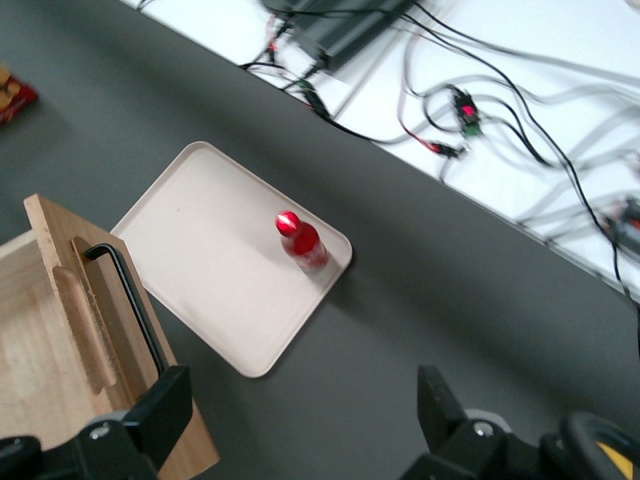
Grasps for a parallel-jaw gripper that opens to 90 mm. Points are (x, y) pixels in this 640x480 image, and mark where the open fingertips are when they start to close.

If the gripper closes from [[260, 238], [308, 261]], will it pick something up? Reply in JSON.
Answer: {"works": false, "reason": "slips"}

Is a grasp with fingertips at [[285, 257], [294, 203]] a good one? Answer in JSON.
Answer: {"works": true}

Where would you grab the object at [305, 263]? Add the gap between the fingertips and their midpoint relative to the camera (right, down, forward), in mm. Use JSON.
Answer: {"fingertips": [[267, 237], [318, 222]], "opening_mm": 70, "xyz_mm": [-41, -13, 498]}

